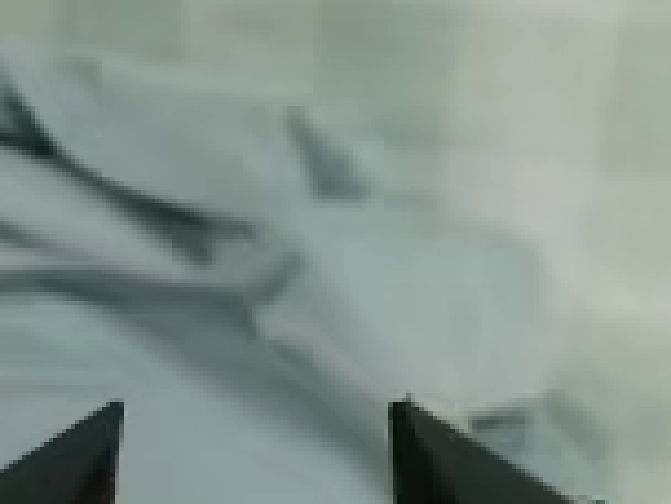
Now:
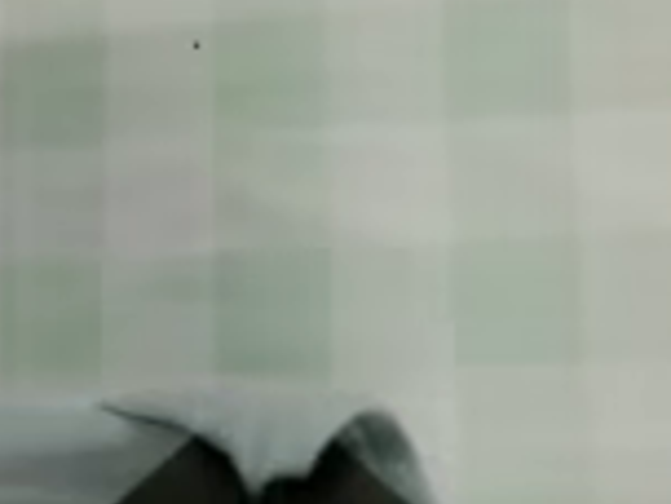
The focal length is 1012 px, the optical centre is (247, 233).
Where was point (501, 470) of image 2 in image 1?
[590, 303]
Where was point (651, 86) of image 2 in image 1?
out of view
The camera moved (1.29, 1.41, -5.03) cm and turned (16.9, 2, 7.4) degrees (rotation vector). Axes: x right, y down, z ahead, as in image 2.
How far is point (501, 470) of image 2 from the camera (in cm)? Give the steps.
Same point in image 1: (590, 303)
Lens distortion: small
Without the rotation = (590, 303) rotated by (-16.9, -2, -7.4) degrees = (597, 568)
Disparity in y = 568 - 470 = 98 px
Pixels from centre = 568 - 233 = 335 px
Depth = (focal length · move down - pixels from centre · move ahead) / disparity = (1012 · 1.41 - 335 · (-5.03)) / 98 = (1426.92 - (-1685.05)) / 98 = 3111.97 / 98 = 31.8 cm
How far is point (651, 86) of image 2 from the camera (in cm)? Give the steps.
Same point in image 1: out of view, so can't triangulate
Estimated depth ≈ 32.8 cm
